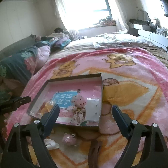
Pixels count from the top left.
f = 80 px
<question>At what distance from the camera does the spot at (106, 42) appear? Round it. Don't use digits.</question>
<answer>Eighty-one centimetres</answer>
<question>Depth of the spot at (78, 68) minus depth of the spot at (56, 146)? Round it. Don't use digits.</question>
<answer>Thirty-three centimetres</answer>
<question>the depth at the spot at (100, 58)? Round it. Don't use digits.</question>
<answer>Fifty-three centimetres</answer>
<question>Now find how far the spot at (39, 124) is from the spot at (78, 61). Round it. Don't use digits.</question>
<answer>Fifty-four centimetres</answer>
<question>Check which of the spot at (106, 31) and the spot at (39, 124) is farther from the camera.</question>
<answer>The spot at (106, 31)</answer>
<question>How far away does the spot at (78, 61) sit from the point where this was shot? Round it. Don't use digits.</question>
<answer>Fifty-seven centimetres</answer>
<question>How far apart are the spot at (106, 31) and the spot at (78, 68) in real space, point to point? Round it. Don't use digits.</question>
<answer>Two hundred fifty centimetres</answer>
